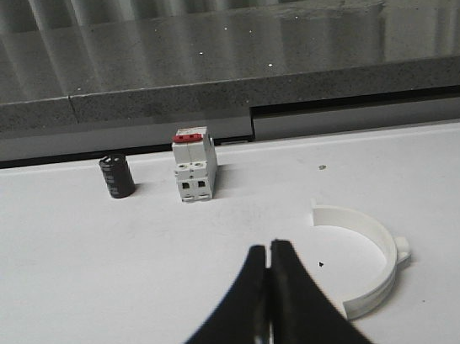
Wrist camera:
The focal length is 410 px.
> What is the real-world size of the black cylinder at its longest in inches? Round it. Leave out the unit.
2
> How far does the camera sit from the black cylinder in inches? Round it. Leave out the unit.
19
